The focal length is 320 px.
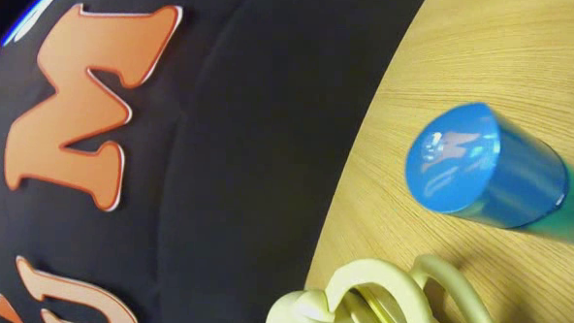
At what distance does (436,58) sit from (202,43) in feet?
1.24

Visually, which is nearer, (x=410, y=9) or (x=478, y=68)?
(x=478, y=68)

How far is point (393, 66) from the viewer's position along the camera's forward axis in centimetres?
49.7

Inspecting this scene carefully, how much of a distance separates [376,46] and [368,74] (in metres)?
0.07

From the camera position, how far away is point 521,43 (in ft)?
0.69

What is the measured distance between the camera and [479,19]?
0.29 metres

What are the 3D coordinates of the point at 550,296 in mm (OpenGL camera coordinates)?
(159, -92, -122)

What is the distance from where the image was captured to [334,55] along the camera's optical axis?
519 millimetres

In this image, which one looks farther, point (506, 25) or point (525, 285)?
point (506, 25)

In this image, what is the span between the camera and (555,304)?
0.12m

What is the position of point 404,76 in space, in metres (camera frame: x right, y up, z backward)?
(0.165, 0.153, -0.436)

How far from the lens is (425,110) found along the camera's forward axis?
0.35 m

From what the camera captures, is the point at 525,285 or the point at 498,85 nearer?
the point at 525,285

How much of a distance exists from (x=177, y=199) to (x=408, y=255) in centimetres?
38.6

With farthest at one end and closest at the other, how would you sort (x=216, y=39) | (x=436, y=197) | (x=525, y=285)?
(x=216, y=39)
(x=525, y=285)
(x=436, y=197)

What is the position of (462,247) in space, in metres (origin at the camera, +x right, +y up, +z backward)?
(0.147, -0.082, -0.221)

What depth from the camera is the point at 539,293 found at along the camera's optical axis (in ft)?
0.43

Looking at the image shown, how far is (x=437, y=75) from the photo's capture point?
0.34 metres

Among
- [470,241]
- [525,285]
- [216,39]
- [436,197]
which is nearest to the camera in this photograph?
[436,197]

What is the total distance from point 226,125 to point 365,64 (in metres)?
0.26

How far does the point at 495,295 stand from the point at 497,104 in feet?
0.62

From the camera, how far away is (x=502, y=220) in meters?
0.07

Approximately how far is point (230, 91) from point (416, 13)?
1.199 feet
